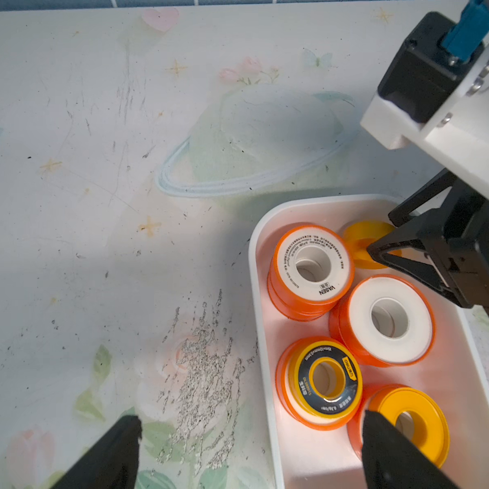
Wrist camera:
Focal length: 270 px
Does the printed orange roll at (316, 374) lie to the left of the gripper?
1) Yes
2) No
Answer:
2)
To get the printed orange roll at (316, 374) to the white-faced orange roll at (311, 267), which way does it have to go in the frame: down or up?
1) up
2) down
Answer:
1)
To line up with the gripper, should the white-faced orange roll at (311, 267) travel right or left across the picture?
1) left
2) right
Answer:
1)
Is advancing the gripper 17 centimetres enough to take its fingertips past the printed orange roll at (316, 374)?
1) No
2) Yes
Answer:
2)
